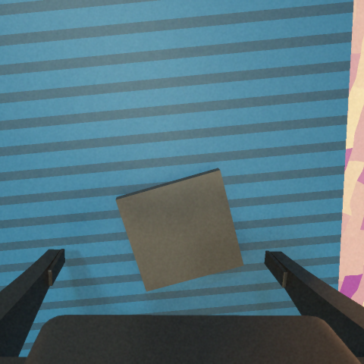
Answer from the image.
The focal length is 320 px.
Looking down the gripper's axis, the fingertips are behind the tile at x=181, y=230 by 0.9 centimetres.
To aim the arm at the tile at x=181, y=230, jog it 0.8 centimetres right and 1.0 centimetres up.
